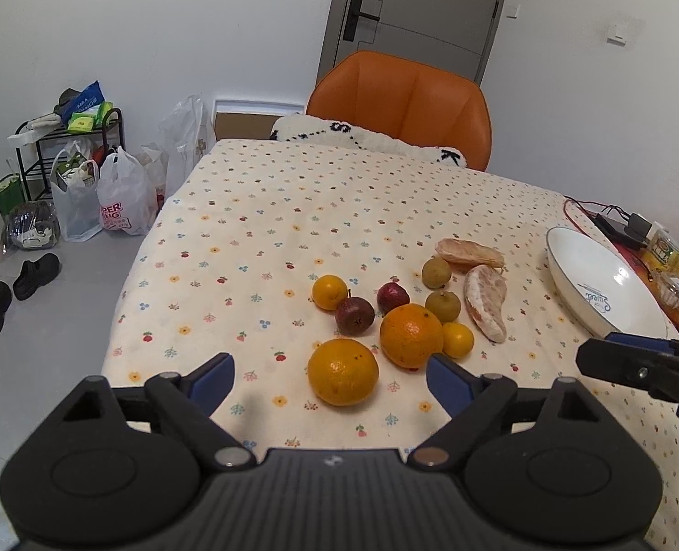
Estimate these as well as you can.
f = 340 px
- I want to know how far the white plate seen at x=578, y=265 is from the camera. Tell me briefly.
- Close to 368 mm.
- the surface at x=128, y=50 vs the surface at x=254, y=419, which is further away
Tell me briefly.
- The surface at x=128, y=50 is the more distant one.
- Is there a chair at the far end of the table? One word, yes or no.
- Yes
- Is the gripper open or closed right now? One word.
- Open
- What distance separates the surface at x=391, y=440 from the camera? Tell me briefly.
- Looks like 176 mm.
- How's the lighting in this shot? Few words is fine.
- Evenly lit, no harsh glare
